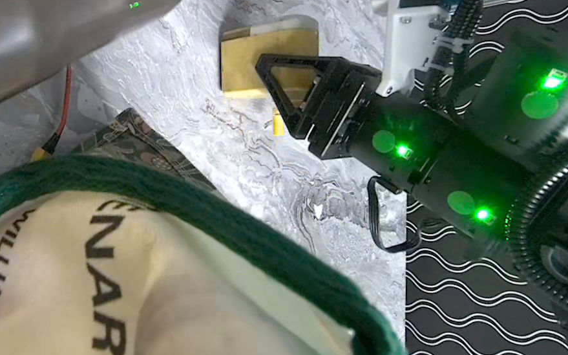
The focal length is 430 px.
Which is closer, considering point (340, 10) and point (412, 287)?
point (340, 10)

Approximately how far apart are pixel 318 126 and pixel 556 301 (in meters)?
0.165

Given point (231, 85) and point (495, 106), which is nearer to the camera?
point (495, 106)

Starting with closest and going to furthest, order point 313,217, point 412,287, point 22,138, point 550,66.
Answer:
point 22,138
point 550,66
point 313,217
point 412,287

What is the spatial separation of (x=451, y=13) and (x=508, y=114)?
3.36 inches

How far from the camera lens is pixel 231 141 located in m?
0.444

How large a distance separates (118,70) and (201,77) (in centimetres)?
9.9

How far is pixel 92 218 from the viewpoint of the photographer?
0.394ft

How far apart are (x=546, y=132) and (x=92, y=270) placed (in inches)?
10.08

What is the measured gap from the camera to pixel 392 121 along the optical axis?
0.344m

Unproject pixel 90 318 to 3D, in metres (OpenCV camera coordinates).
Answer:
(-0.050, 0.035, 0.107)

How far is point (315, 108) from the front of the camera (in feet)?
1.179

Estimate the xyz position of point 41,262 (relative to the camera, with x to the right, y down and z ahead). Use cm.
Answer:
(-7.1, 2.4, 11.7)

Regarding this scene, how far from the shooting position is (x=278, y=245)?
109mm

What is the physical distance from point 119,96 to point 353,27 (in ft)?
1.447

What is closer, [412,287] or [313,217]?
[313,217]

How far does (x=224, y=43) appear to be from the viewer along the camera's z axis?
41.9 cm

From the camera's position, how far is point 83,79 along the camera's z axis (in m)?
0.293

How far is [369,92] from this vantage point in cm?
35.4

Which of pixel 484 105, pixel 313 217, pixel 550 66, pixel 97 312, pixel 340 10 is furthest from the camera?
pixel 340 10

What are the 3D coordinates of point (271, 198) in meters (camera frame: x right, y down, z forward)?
(-0.018, 0.021, 0.507)

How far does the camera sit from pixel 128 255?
11.1 cm

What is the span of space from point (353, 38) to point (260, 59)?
0.315 m
